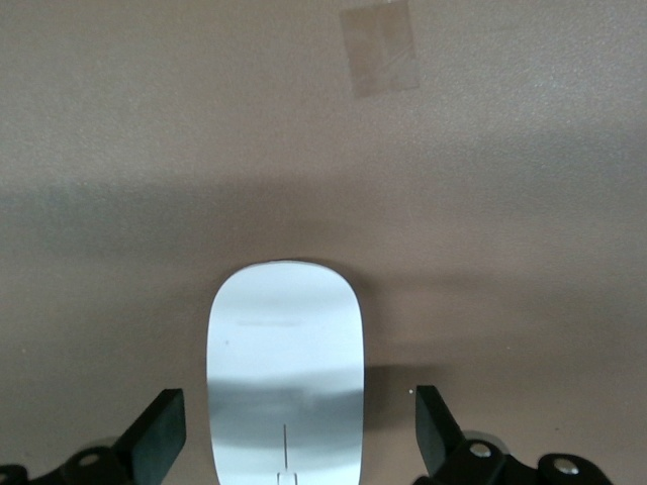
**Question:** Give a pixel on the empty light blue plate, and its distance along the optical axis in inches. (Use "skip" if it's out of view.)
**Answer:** skip

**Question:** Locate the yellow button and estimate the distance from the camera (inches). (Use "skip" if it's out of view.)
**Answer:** skip

